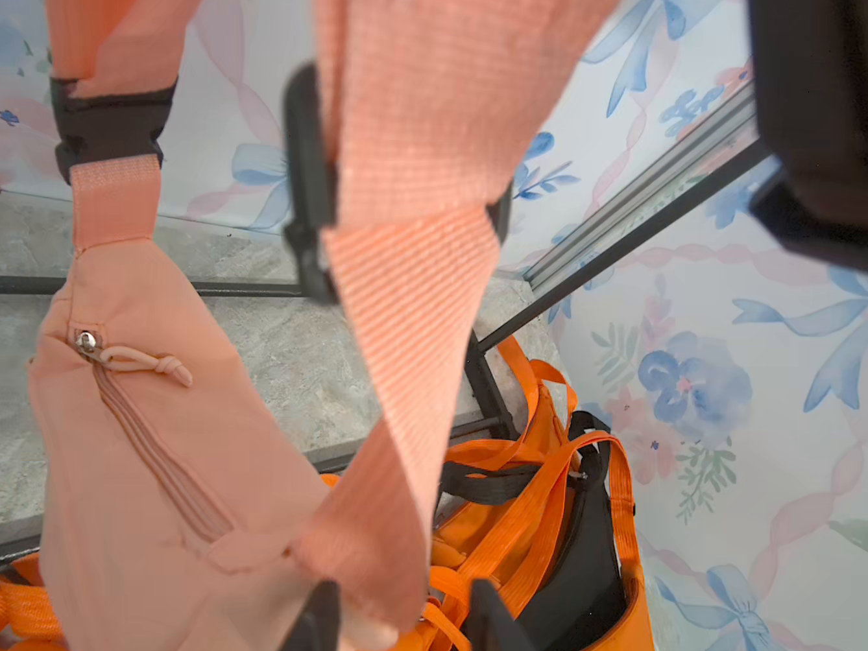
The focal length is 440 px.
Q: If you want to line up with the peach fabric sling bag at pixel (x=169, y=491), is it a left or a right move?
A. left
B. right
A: A
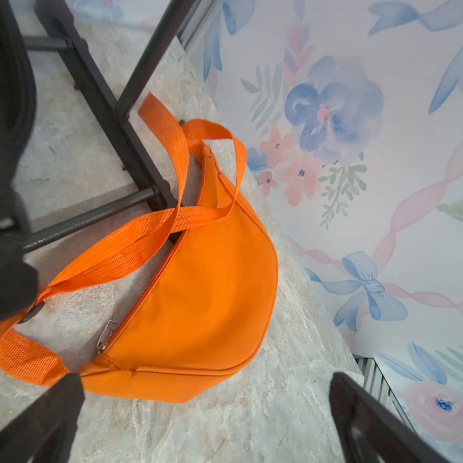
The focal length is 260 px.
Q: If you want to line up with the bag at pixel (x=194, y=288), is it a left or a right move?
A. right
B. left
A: B
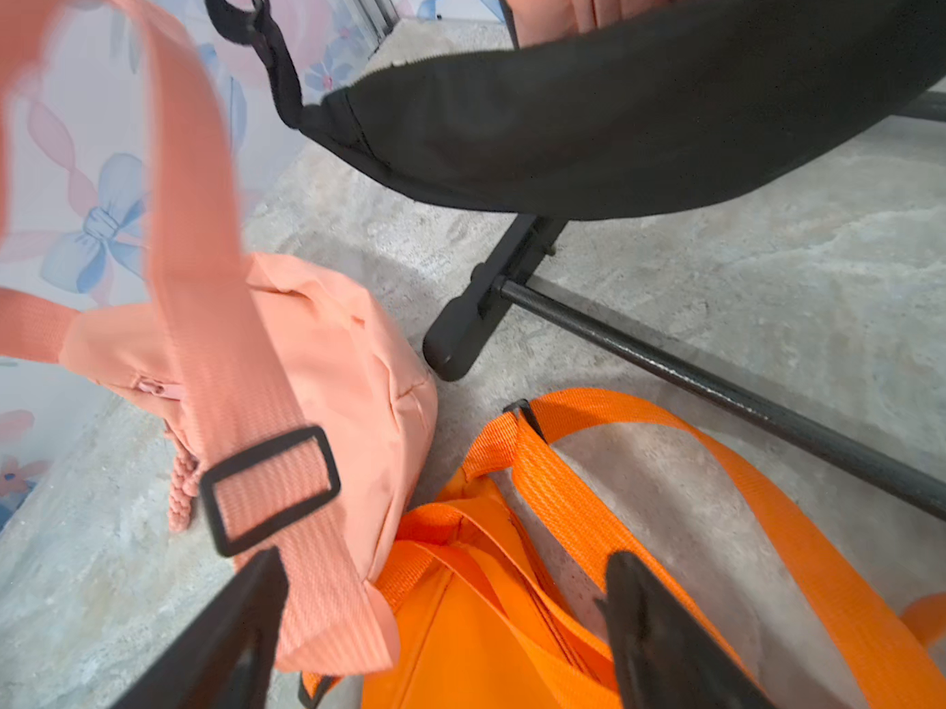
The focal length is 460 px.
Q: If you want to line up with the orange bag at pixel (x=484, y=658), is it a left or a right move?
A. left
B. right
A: B
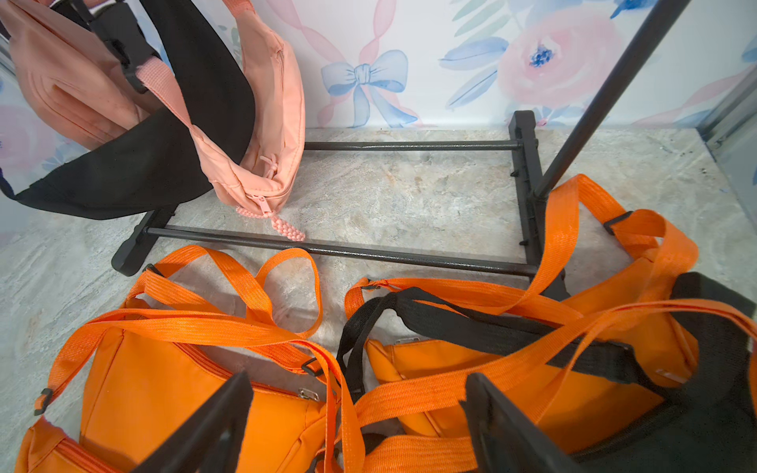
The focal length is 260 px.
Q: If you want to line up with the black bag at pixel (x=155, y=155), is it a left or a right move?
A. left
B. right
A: A
